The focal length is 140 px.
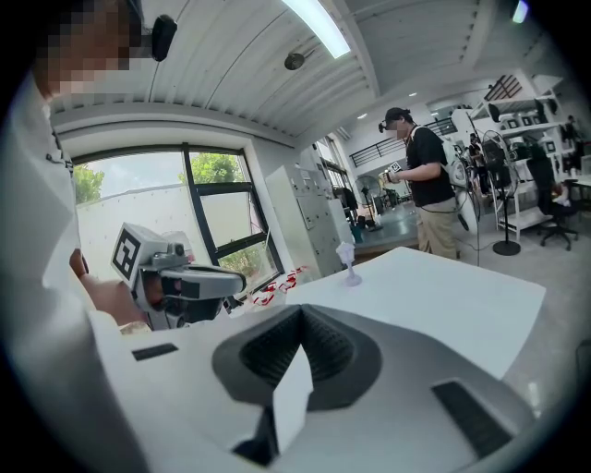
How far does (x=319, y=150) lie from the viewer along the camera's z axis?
158.55 inches

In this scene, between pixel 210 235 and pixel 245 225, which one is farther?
pixel 245 225

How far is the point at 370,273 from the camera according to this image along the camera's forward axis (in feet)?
1.94

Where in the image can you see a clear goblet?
(347, 259)

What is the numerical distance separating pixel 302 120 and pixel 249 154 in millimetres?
1267

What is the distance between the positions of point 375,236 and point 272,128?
3095mm

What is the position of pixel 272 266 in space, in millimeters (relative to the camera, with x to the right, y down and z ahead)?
(-446, 536, 2239)

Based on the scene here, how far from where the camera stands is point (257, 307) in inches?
48.00

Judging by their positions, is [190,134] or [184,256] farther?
[190,134]

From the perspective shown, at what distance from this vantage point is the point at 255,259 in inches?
80.52

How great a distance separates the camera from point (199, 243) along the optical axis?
142.1 centimetres

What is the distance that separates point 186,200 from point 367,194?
3.74 m

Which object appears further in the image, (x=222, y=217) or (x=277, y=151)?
(x=277, y=151)

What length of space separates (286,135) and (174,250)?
3.19 metres

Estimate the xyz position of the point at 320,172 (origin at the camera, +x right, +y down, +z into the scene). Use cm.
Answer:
(42.2, -124.4, 264.7)

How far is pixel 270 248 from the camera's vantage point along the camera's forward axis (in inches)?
86.15

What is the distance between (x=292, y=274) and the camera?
1686mm

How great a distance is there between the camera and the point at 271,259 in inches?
88.08
